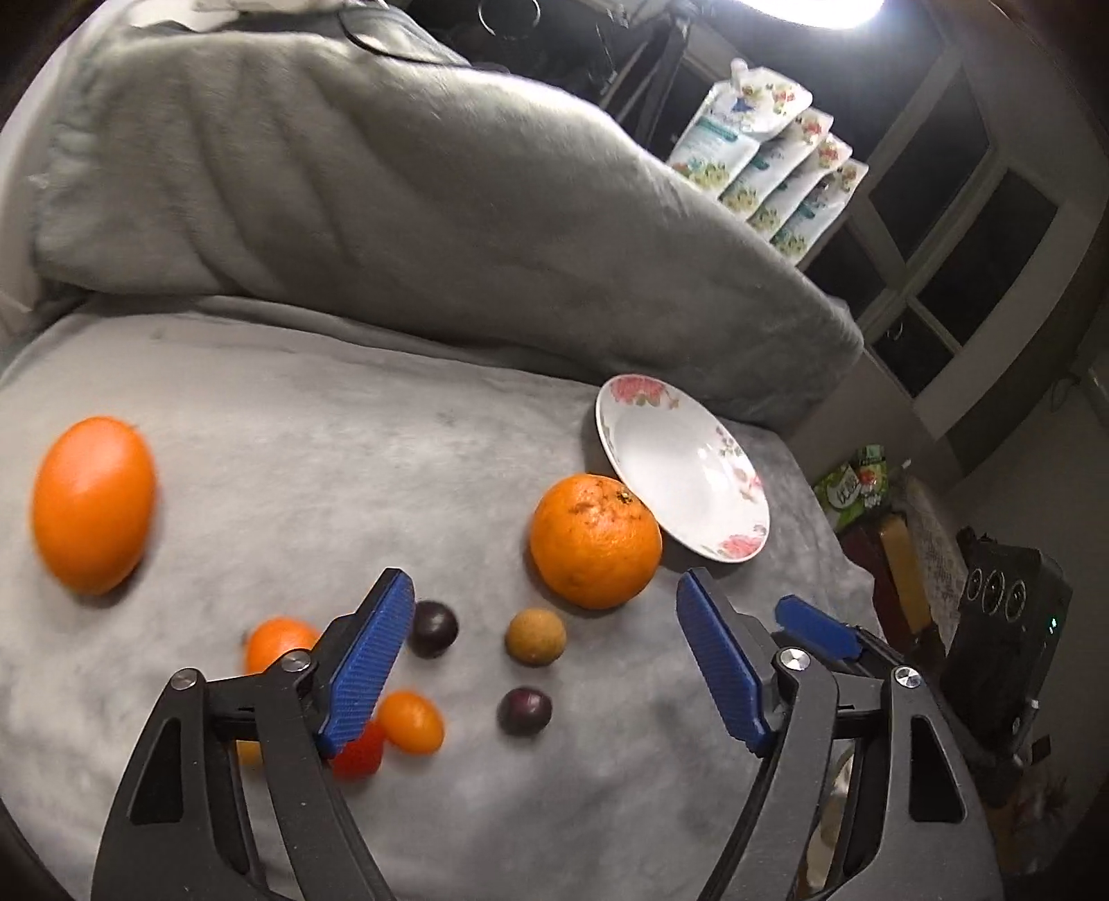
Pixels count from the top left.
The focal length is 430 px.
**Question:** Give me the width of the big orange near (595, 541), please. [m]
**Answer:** 0.072 metres

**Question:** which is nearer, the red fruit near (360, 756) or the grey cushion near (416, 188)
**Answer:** the red fruit

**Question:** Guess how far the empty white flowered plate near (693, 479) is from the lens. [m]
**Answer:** 0.354 metres

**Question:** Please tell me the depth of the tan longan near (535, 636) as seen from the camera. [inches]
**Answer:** 7.2 inches

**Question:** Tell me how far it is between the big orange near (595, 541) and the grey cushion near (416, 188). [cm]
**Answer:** 21.7 centimetres

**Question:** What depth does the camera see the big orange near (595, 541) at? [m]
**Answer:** 0.199 metres

